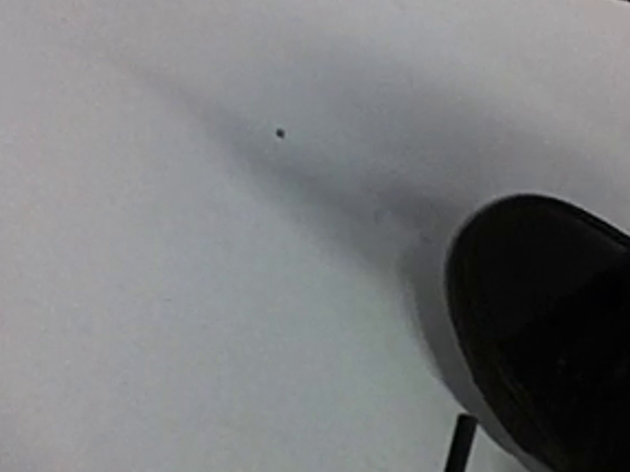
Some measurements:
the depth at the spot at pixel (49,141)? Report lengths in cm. about 35.7 cm
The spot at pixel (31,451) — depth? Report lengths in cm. about 26.6 cm
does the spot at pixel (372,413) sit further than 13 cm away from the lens yep
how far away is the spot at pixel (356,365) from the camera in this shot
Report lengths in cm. about 28.0 cm
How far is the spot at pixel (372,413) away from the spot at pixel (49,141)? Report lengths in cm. about 21.0 cm
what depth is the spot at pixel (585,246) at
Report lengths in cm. about 25.4 cm
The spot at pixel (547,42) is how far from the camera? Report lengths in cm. about 38.3 cm
